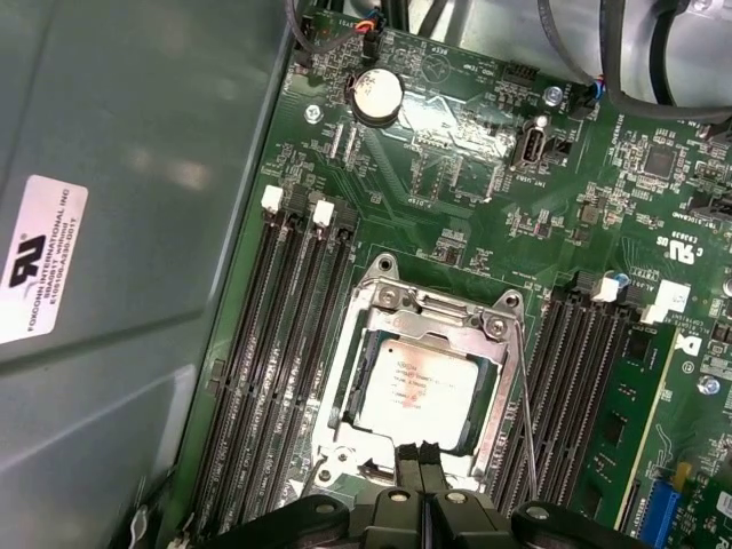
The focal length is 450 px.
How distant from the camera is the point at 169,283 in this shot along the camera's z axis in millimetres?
141

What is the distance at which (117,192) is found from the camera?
0.100m

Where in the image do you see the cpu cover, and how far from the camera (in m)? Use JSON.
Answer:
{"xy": [495, 383], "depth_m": 0.189}

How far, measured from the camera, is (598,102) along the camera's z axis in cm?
18.9

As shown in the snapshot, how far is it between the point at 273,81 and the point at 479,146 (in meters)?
0.089

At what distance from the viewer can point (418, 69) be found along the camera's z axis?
189 mm

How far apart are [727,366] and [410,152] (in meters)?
0.165

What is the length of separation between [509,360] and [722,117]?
0.431 feet

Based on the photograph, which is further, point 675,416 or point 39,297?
point 675,416

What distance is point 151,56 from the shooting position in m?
0.098

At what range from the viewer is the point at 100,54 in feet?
0.269

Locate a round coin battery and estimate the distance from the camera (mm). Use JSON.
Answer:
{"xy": [375, 95], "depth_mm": 183}

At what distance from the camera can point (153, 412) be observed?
0.161m

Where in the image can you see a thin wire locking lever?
(524, 400)

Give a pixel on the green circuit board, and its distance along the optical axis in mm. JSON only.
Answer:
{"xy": [458, 183], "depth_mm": 191}

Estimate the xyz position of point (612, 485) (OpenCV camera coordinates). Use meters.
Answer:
(0.094, 0.076, 0.169)

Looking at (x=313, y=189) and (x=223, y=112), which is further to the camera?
(x=313, y=189)

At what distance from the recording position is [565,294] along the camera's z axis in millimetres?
182

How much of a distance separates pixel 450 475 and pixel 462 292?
3.01 inches

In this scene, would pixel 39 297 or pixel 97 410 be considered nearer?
pixel 39 297

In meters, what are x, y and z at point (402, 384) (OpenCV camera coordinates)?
(0.016, 0.041, 0.185)
